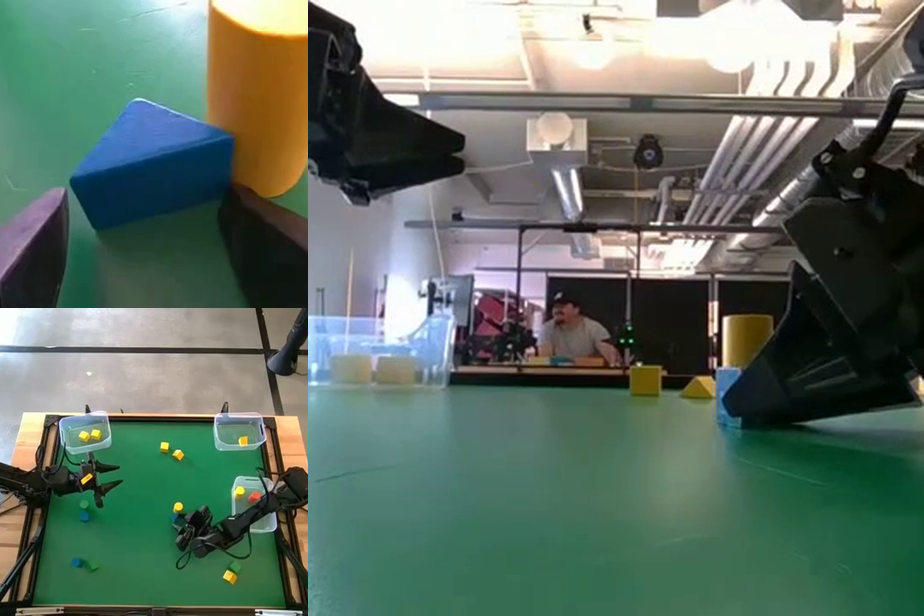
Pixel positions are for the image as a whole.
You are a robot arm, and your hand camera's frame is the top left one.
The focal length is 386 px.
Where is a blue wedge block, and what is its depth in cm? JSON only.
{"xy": [149, 164], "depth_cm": 9.7}
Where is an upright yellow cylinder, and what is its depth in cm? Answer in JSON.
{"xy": [286, 63], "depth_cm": 7.1}
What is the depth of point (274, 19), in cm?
6.8
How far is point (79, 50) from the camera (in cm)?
16.2
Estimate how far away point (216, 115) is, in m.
0.09
